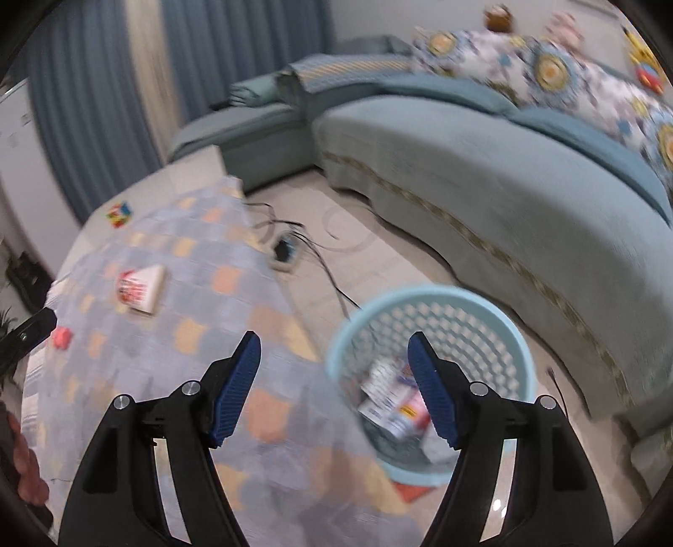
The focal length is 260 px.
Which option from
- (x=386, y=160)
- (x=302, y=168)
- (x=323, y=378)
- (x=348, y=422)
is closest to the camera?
(x=348, y=422)

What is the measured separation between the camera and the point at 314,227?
41.59 inches

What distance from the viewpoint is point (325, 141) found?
1.079 m

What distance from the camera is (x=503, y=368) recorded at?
300 millimetres

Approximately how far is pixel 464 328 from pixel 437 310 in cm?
5.5

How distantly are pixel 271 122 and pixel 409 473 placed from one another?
1.384 meters

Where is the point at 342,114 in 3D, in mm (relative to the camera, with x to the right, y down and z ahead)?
(22, -635, 894)

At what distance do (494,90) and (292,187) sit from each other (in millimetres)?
1127

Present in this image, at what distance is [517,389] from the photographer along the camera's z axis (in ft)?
0.829

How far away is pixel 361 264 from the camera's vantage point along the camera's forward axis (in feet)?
2.884

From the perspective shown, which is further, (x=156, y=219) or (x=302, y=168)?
(x=302, y=168)

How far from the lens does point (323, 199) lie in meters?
1.199

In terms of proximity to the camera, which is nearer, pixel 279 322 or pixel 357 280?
pixel 279 322

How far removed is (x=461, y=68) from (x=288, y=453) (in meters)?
1.352

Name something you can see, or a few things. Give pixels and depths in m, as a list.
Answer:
- curved blue-grey sofa [483, 168]: 0.492 m
- light blue perforated basket [445, 303]: 0.360 m

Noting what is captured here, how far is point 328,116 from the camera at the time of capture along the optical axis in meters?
0.955

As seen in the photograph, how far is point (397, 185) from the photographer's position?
80.5cm

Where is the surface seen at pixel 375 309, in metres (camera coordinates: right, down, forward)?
(0.052, 0.048, 0.349)
